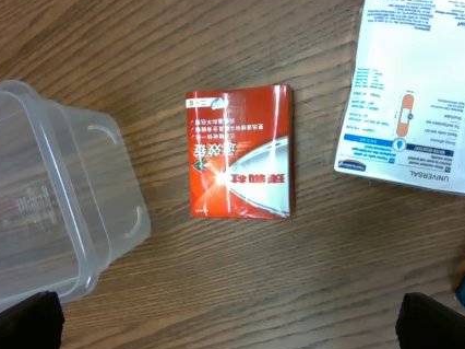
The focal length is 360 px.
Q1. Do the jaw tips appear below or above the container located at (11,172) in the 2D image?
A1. Below.

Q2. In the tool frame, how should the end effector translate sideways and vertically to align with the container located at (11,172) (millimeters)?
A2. Left 203 mm, down 58 mm.

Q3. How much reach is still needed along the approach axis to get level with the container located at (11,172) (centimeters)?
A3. ~23.2 cm.

